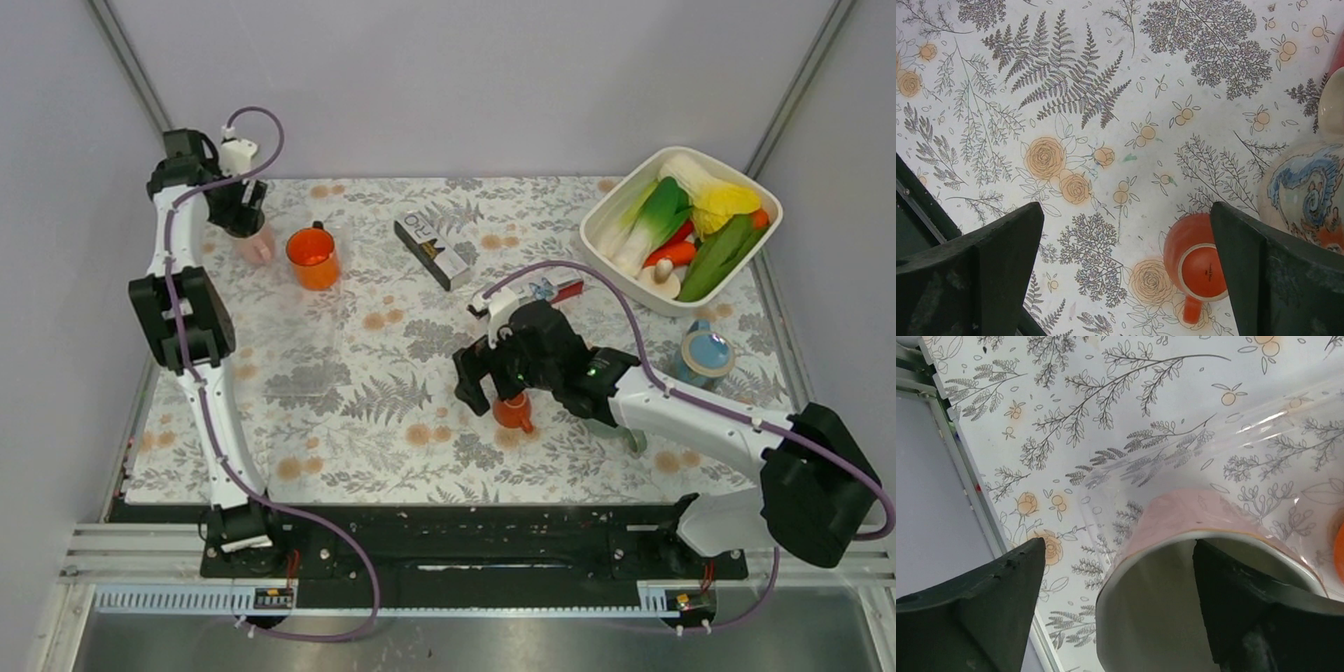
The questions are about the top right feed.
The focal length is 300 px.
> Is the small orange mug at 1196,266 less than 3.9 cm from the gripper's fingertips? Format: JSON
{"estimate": false}
